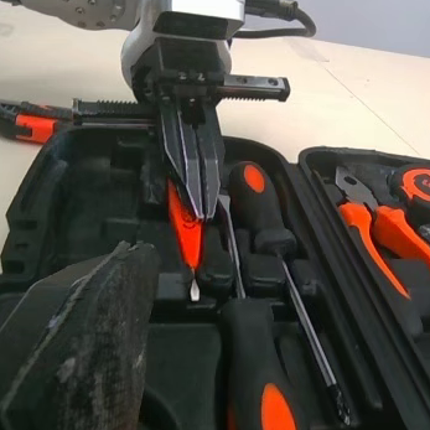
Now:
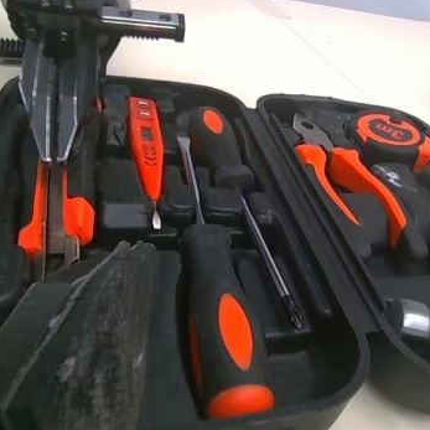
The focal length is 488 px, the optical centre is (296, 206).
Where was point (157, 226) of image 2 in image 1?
[196, 297]
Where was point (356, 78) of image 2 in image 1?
[396, 125]
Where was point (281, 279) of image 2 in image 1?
[327, 363]
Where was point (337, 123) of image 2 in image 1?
[381, 177]
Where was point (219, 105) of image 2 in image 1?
[260, 160]
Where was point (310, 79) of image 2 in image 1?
[350, 127]
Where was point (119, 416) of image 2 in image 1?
on the gripper
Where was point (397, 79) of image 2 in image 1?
out of view
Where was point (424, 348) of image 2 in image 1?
out of view
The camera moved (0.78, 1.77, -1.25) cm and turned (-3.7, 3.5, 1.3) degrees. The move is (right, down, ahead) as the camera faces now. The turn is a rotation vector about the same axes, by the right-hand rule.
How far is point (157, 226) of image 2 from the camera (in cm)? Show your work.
In image 1: (196, 297)
Lens distortion: small
Without the rotation = (196, 297) rotated by (3.7, -3.5, -1.3) degrees = (167, 268)
Shift in y = 268 - 226 = 42 px
Pixels from centre = 268 - 206 = 62 px
Depth = (focal length * move down - pixels from centre * move ahead) / shift = (488 * 1.77 - 62 * (-1.25)) / 42 = (863.76 - (-77.5)) / 42 = 941.26 / 42 = 22.4 cm
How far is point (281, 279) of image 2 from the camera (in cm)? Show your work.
In image 1: (327, 363)
Lens distortion: small
Without the rotation = (327, 363) rotated by (3.7, -3.5, -1.3) degrees = (300, 328)
Shift in y = 328 - 279 = 49 px
Pixels from centre = 328 - 206 = 122 px
Depth = (focal length * move down - pixels from centre * move ahead) / shift = (488 * 1.77 - 122 * (-1.25)) / 49 = (863.76 - (-152.5)) / 49 = 1016.26 / 49 = 20.7 cm
